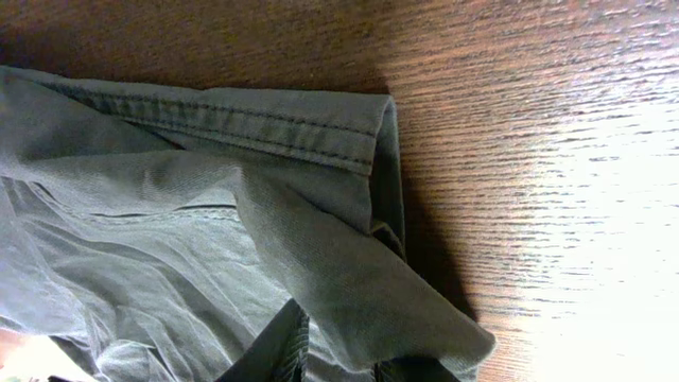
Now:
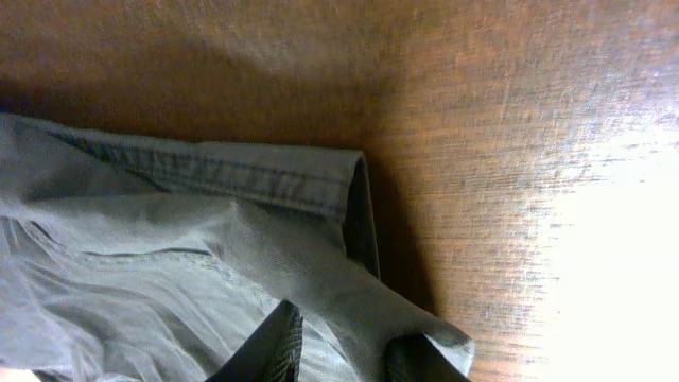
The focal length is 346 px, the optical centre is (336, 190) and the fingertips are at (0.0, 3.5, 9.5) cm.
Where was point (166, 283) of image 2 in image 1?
[176, 245]
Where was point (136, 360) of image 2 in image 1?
[148, 326]
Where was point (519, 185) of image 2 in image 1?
[555, 111]
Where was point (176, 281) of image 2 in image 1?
[187, 242]
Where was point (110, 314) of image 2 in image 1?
[122, 279]
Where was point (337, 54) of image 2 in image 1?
out of view
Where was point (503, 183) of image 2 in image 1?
[536, 110]
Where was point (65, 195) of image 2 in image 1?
[64, 154]
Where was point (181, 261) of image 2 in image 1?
[193, 217]
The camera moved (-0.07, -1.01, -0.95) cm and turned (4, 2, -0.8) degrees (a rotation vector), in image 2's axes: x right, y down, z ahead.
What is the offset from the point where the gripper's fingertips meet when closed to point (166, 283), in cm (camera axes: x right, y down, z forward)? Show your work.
Same point in image 1: (176, 245)
Lens distortion: small, but the point shifts too little to triangulate reliably
Depth ≈ 15.0 cm
Right of the camera = (x - centre x) · depth / focal length = (166 - 336) · 15.0 / 346 = -7.4 cm
Down from the camera = (y - centre y) · depth / focal length = (283 - 190) · 15.0 / 346 = 4.0 cm
Offset = (right, down, depth) - fingertips = (-7.4, 4.0, 15.0) - (0.0, 3.5, 9.5) = (-7.4, 0.5, 5.5) cm
Would closing now pinch that exact spot? no
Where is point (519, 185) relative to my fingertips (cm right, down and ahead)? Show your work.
Same point in image 1: (555, 111)
Lens distortion: small
Corrected for the turn = (555, 111) rotated by (-4, -2, 0.8) degrees = (537, 140)
Parallax in y = 140 - 185 = -45 px
Pixels from centre = 140 - 190 = -50 px
Depth = (focal length · move down - pixels from centre · move ahead) / parallax = (346 · (-1.01) - (-50) · (-0.95)) / (-45) = (-349.46 - 47.5) / (-45) = -396.96 / (-45) = 8.8 cm
Right of the camera = (x - centre x) · depth / focal length = (519 - 336) · 8.8 / 346 = 4.7 cm
Down from the camera = (y - centre y) · depth / focal length = (185 - 190) · 8.8 / 346 = -0.1 cm
Offset = (right, down, depth) - fingertips = (4.7, -0.1, 8.8) - (0.0, 3.5, 9.5) = (4.7, -3.6, -0.7) cm
Would closing now pinch that exact spot? no
